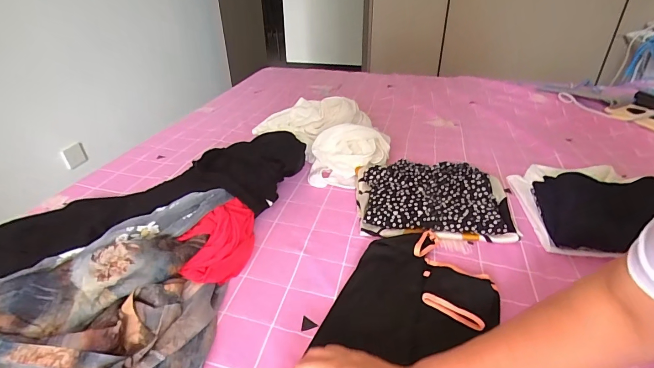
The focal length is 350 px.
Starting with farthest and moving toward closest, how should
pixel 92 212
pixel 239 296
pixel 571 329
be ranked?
pixel 92 212
pixel 239 296
pixel 571 329

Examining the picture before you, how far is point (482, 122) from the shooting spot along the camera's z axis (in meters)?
1.218

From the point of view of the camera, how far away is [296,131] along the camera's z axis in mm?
1080

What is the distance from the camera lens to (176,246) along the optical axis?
0.548 m

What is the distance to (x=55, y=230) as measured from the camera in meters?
0.651

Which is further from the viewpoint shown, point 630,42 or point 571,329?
point 630,42

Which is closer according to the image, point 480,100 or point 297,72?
point 480,100

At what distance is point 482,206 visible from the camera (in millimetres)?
700

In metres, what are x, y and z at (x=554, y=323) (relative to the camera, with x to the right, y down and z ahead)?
(0.225, 0.138, 0.350)

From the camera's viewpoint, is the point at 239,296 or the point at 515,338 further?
the point at 239,296

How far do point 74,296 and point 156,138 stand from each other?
25.13 inches

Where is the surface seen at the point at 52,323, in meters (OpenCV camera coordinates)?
(-0.375, 0.191, 0.484)

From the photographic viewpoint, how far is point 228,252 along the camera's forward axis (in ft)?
1.965

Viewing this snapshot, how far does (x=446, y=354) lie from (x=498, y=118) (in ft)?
3.497

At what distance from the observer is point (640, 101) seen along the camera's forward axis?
50.41 inches

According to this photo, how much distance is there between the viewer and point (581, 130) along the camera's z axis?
1123 mm

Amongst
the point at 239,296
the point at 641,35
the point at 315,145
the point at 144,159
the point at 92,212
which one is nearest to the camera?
the point at 239,296

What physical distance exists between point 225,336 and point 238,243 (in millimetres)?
165

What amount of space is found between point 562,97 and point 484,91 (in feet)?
0.925

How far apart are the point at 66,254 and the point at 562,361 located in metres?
0.712

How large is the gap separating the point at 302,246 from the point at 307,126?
1.641 feet

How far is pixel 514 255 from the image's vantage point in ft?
2.169

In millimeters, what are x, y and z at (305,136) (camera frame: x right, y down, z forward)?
(-65, -145, 1084)
